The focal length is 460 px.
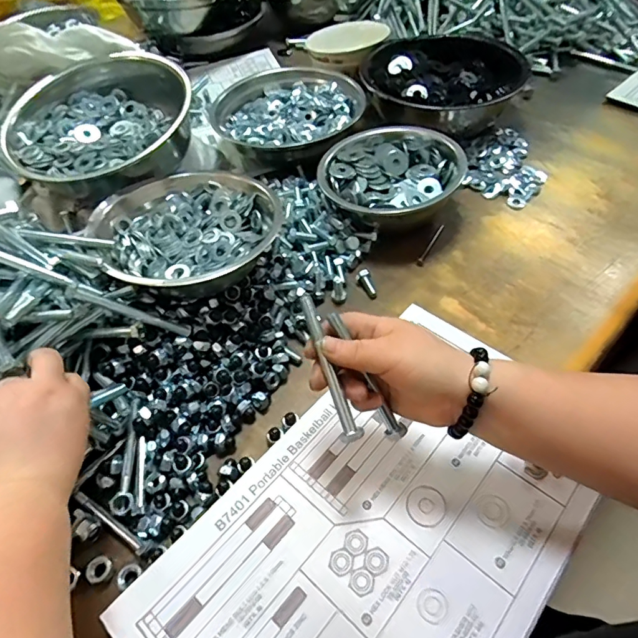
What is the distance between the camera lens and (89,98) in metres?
0.595

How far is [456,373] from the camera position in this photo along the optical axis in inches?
11.64

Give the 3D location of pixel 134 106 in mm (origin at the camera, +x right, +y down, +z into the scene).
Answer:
(-241, -277, 595)

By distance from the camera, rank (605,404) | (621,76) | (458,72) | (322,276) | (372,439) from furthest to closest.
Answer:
(621,76)
(458,72)
(322,276)
(372,439)
(605,404)

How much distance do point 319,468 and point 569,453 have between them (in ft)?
0.628

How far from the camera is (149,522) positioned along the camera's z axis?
14.58 inches

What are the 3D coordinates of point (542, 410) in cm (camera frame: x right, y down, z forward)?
(14.1, 5.8, 28.7)

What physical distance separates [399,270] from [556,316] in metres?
0.175

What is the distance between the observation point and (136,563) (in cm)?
35.6

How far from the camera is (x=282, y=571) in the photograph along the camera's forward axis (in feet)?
1.113

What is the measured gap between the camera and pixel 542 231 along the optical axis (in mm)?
570

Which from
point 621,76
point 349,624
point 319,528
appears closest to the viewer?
point 349,624

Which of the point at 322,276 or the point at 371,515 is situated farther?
the point at 322,276

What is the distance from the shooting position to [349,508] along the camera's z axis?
365mm

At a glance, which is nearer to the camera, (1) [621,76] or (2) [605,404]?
(2) [605,404]

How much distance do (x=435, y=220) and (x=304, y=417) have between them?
0.314 meters

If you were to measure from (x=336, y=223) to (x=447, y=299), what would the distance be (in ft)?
0.518

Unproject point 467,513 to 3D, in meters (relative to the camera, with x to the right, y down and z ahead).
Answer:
(0.116, 0.152, 0.357)

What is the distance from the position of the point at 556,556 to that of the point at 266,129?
60.5 centimetres

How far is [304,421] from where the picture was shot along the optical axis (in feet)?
1.361

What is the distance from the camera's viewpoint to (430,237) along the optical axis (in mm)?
561

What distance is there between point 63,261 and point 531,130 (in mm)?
680

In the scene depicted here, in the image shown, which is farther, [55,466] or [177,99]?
[177,99]
